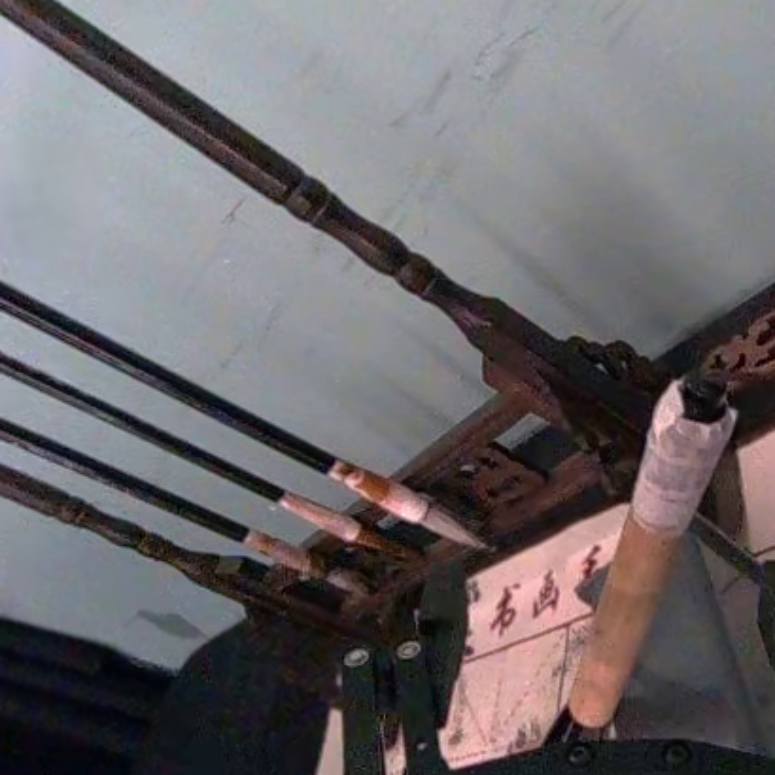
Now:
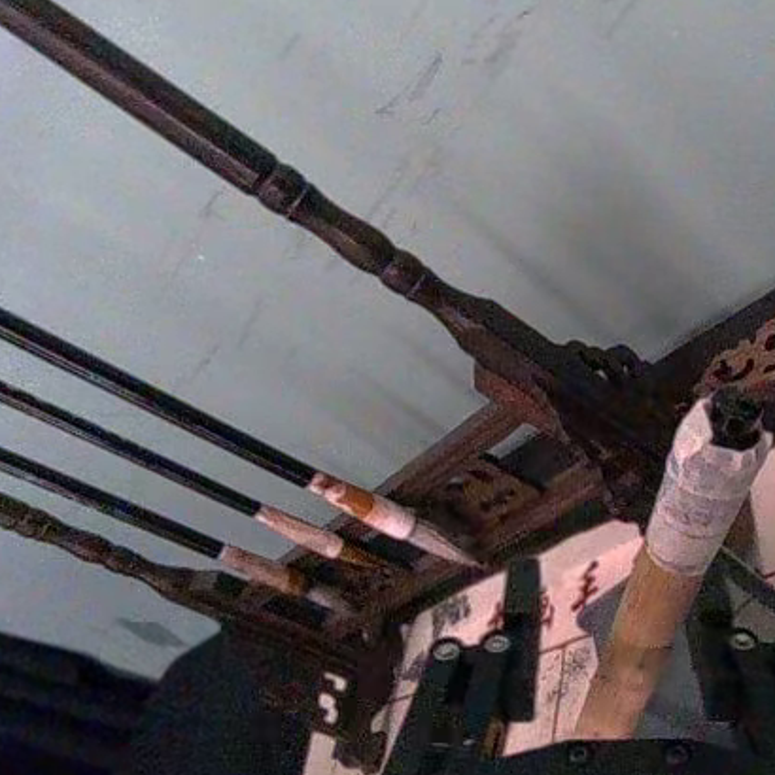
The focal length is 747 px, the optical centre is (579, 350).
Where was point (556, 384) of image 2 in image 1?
[558, 377]
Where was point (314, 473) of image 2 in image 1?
[334, 460]
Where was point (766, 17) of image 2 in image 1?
[752, 35]
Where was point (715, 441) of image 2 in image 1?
[686, 415]
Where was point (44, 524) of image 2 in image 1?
[81, 511]
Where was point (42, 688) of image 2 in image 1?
[67, 678]
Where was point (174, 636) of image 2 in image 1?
[195, 627]
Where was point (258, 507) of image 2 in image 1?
[281, 493]
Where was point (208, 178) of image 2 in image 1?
[238, 188]
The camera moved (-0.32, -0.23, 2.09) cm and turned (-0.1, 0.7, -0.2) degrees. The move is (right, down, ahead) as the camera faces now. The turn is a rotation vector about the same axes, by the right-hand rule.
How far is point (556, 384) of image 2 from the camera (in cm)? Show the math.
In image 1: (558, 377)
Lens distortion: small
Without the rotation = (558, 377) rotated by (0.1, -0.7, 0.2) degrees = (549, 376)
Parallax in y = 376 - 384 = -8 px, too small to triangulate
Depth by eye ~ 24.4 cm
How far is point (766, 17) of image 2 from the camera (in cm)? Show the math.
In image 1: (752, 35)
Lens distortion: small
Without the rotation = (752, 35) rotated by (0.1, -0.7, 0.2) degrees = (744, 35)
Parallax in x = 744 - 766 = -22 px
Pixels from centre = 744 - 579 = 165 px
Depth = (focal length * move right - pixels from centre * move ahead) / parallax = (747 * (-0.32) - 165 * 2.09) / (-22) = (-239.04 - 344.85) / (-22) = -583.89 / (-22) = 26.5 cm
